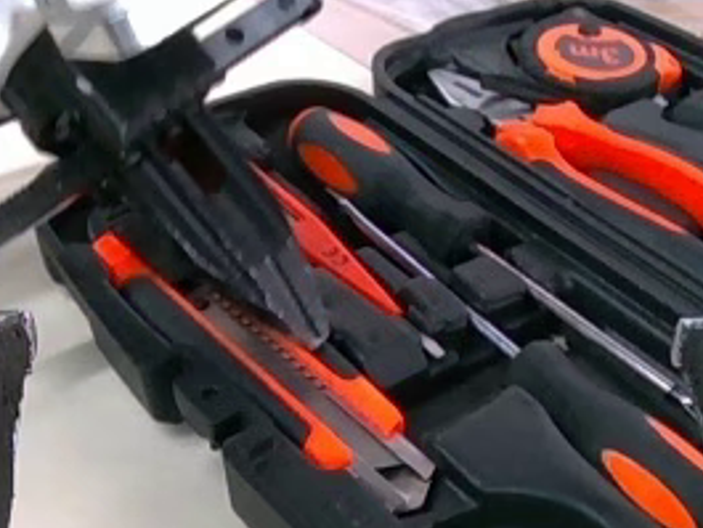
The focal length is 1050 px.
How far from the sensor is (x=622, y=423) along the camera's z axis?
0.964 feet

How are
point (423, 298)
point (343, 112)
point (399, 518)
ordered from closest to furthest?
point (399, 518)
point (423, 298)
point (343, 112)

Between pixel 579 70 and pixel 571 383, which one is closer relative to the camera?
pixel 571 383

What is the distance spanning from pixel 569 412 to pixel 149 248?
13.5 centimetres

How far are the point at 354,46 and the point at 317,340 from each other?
0.23 m

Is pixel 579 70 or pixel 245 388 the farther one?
pixel 579 70

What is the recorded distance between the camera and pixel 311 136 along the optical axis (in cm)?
39.0

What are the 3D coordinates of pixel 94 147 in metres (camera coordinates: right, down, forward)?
(-0.073, -0.034, 0.299)

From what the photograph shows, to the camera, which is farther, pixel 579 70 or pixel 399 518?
pixel 579 70

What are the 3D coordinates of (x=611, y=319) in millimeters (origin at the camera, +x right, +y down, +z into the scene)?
(79, 17, 328)

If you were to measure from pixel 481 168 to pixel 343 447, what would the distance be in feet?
0.46

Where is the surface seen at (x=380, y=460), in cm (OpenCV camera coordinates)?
(0.8, 5.1, 27.9)

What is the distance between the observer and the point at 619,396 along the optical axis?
30.4cm

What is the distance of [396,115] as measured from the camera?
1.332 feet

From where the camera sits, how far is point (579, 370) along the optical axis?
12.26 inches

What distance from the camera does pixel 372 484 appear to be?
273 millimetres

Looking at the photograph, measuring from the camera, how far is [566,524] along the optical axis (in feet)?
0.87

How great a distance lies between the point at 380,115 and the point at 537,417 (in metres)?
0.16

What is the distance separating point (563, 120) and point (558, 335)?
0.363 feet

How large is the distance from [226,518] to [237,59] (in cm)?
12.8

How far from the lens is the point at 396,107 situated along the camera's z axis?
0.41 m

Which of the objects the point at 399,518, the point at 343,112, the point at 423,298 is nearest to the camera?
the point at 399,518

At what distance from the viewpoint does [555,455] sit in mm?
281
